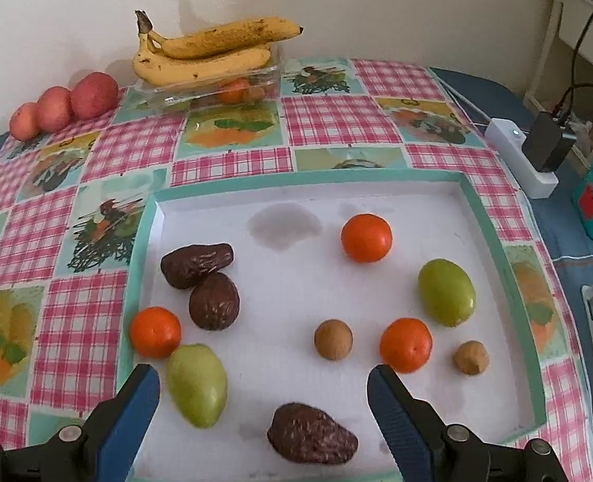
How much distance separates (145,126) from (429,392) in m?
0.416

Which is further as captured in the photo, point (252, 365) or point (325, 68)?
point (325, 68)

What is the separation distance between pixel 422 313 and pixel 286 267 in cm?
11.0

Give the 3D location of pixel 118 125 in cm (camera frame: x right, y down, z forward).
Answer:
(-24.0, -17.1, 37.7)

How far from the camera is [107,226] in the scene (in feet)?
0.901

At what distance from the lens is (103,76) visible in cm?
37.5

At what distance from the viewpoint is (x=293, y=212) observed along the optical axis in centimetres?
27.4

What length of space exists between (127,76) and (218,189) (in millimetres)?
367

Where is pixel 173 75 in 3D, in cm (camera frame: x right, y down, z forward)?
(-13.4, -19.8, 31.8)

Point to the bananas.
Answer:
(209, 49)

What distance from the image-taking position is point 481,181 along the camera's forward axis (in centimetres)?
29.9

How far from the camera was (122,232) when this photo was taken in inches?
10.61

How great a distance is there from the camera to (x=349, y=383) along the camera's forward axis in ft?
0.638

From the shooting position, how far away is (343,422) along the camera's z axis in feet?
0.589

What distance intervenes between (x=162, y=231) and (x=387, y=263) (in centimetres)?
19.2

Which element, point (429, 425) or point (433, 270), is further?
point (433, 270)

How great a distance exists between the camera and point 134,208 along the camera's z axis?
28.6 centimetres

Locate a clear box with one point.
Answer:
(211,90)

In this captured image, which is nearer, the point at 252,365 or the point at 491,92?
the point at 252,365
